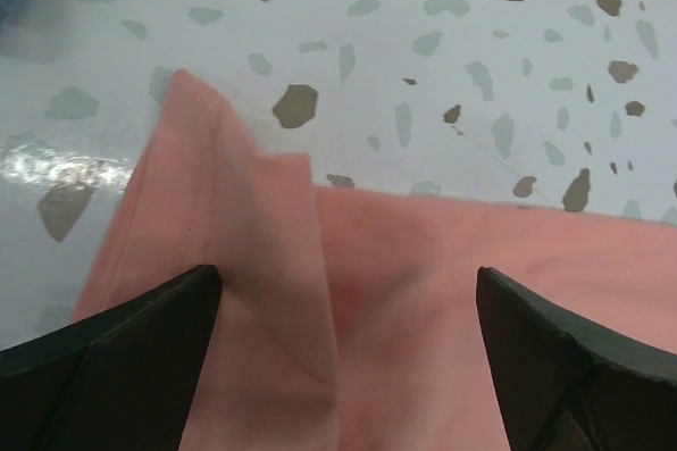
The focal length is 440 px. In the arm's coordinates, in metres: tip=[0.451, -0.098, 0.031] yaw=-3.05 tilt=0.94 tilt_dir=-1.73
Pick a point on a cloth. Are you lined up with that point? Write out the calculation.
Cloth: pixel (347, 366)
Where the gripper would land, going straight down: (333, 273)
Error right in the image ~ 0.007 m
Error up in the image ~ -0.035 m
Image right, in the arm's axes = (cos(yaw), sin(yaw)) = (cos(-3.05), sin(-3.05)) = (-0.996, -0.091)
Image up, in the arm's axes = (-sin(yaw), cos(yaw)) = (0.091, -0.996)
Move = error right * image right + error up * image up = 0.007 * (-0.996, -0.091) + (-0.035) * (0.091, -0.996) = (-0.010, 0.034) m
New position = tip + move = (0.451, -0.098) + (-0.010, 0.034) = (0.441, -0.064) m
Length of the move = sqrt((-0.010)**2 + 0.034**2) = 0.035 m
Lined up (within 0.02 m)? 0.035 >= 0.02, so no
